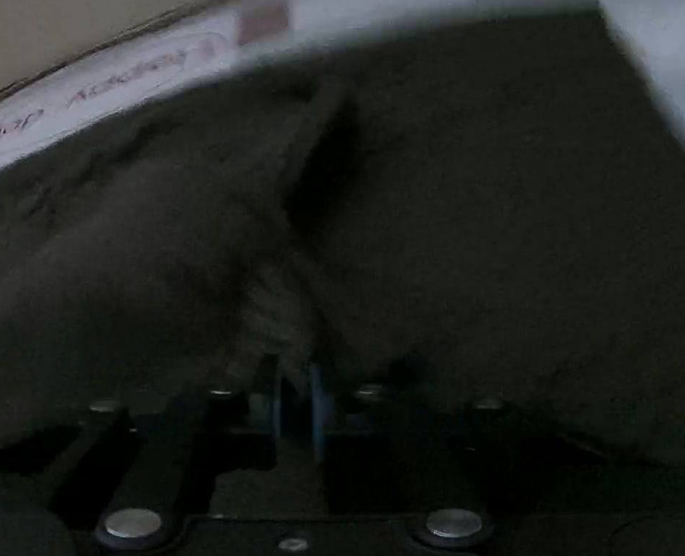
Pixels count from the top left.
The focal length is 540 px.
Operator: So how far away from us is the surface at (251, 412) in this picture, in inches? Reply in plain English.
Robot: 4.0 in or so.
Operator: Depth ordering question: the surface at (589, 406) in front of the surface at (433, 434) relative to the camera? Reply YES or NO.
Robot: NO
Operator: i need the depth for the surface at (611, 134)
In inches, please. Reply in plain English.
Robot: I'd say 9.6 in.
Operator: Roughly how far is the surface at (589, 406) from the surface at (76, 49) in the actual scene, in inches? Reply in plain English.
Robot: It comes to 20.1 in.
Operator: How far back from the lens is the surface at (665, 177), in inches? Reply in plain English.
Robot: I'd say 8.7 in.
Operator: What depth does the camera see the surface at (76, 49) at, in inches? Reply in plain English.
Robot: Close to 17.3 in.
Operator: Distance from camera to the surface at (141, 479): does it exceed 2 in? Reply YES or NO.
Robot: YES
